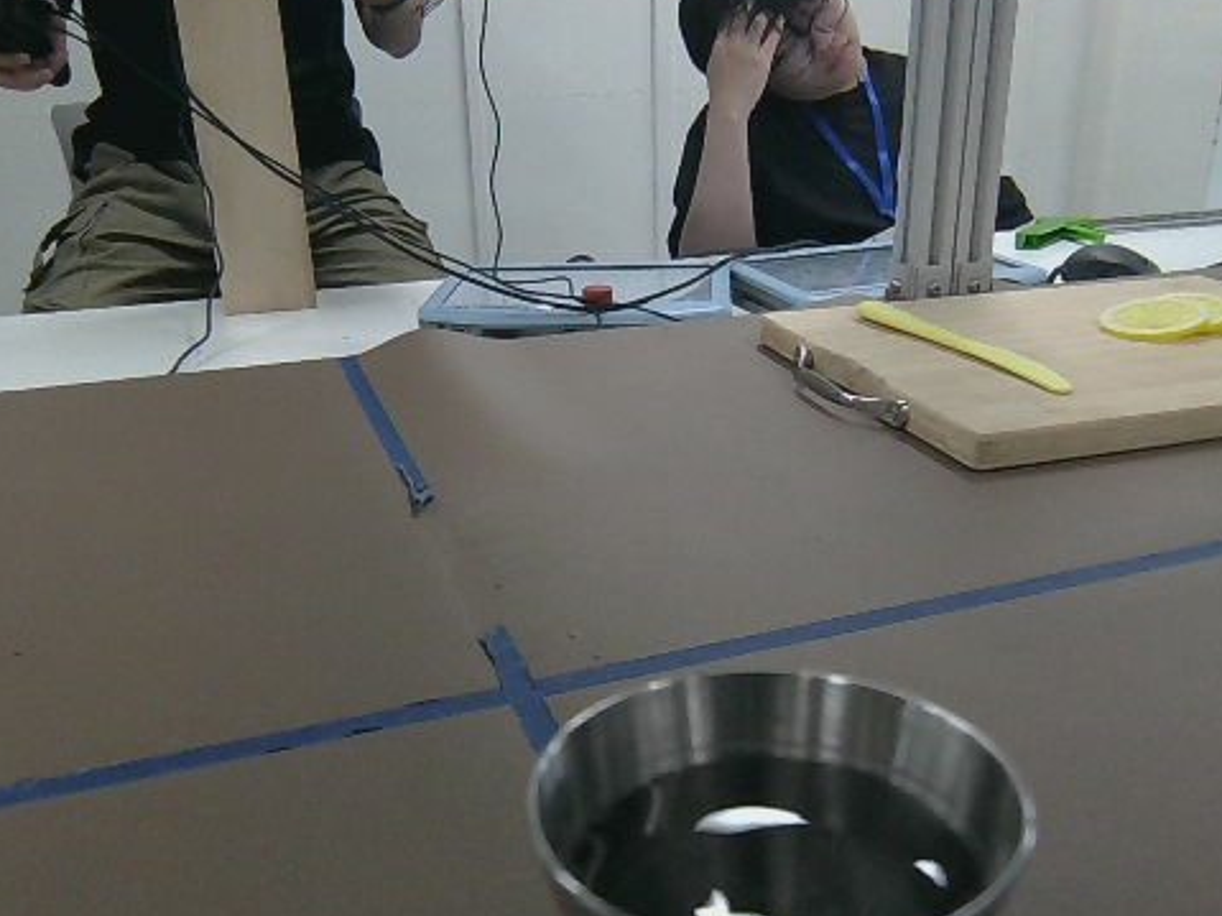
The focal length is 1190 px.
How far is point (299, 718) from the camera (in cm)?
34.7
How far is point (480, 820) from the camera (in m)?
0.303
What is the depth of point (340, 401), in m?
0.627
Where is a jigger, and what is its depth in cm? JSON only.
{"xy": [784, 853], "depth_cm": 20.7}
